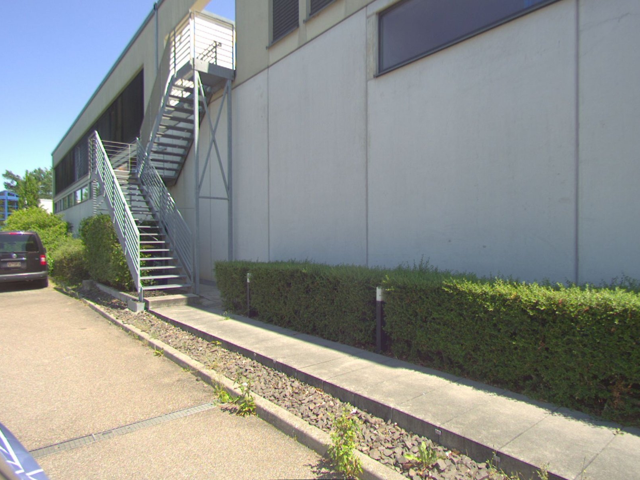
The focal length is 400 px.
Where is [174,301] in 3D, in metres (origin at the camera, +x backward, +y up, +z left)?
(-7.90, -1.18, 2.89)

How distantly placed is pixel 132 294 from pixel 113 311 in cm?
101

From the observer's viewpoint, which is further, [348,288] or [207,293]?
[207,293]

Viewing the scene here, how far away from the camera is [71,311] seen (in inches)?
358

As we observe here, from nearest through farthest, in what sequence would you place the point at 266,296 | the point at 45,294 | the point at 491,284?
1. the point at 491,284
2. the point at 266,296
3. the point at 45,294

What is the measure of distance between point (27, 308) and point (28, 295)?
111 inches

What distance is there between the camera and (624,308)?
2.71 metres

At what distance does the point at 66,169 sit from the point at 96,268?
26250mm

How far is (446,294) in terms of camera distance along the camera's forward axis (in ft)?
12.3

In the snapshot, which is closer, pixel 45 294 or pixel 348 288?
pixel 348 288

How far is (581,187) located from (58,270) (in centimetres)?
1569

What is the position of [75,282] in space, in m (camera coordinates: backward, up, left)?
(-12.50, -1.30, 7.68)

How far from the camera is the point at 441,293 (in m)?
3.79

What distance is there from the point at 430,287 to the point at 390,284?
0.69 m

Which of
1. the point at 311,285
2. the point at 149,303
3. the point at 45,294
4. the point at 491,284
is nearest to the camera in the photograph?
the point at 491,284

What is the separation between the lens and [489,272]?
469 cm

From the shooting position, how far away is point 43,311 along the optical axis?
9.26 meters

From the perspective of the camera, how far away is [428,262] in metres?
5.34

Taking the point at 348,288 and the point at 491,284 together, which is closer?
the point at 491,284

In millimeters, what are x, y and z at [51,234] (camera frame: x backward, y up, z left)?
(-18348, 246, 12356)

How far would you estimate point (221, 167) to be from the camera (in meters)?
10.1

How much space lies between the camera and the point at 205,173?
10751 mm

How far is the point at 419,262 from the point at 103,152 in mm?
8767
